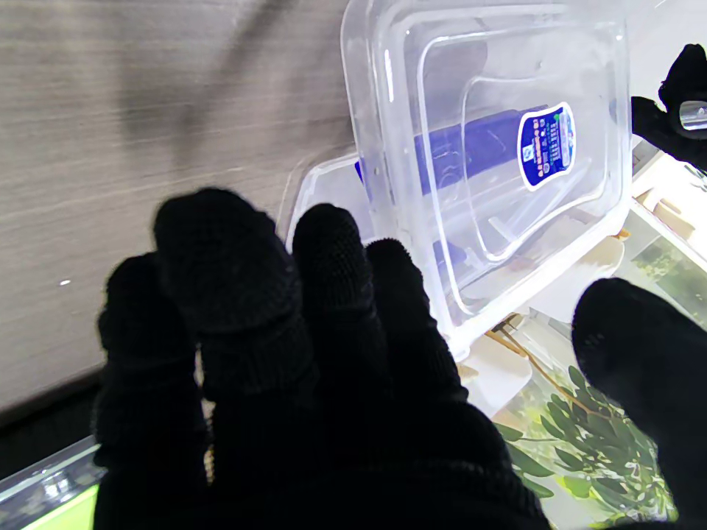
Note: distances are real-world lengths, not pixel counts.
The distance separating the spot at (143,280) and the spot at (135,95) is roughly 8.1 cm.
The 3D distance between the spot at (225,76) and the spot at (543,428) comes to 67.6 cm.
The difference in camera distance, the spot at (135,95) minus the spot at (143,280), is 5.1 cm.
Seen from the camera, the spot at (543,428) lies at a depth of 62.9 cm.
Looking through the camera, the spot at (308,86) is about 16.4 cm away.
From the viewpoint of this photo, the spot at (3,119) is 10.6 cm away.
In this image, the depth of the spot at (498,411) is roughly 63.0 cm.
